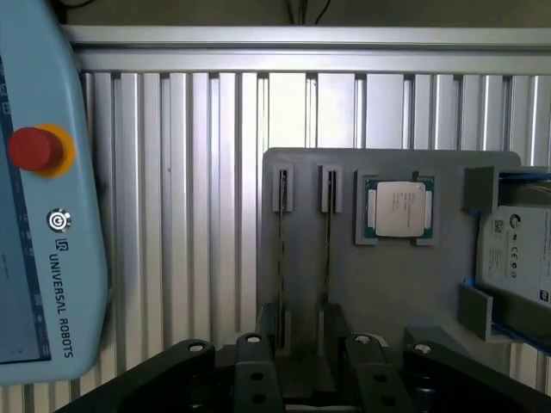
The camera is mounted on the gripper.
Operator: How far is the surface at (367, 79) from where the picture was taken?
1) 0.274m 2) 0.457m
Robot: 1
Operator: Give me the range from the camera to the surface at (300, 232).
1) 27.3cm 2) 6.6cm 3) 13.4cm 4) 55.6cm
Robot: 1
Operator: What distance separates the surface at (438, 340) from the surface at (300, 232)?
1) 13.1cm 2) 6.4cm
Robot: 1
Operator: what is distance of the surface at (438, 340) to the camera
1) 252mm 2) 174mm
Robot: 1
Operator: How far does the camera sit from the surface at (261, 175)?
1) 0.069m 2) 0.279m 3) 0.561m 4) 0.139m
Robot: 2
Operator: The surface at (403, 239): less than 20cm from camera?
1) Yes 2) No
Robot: 2
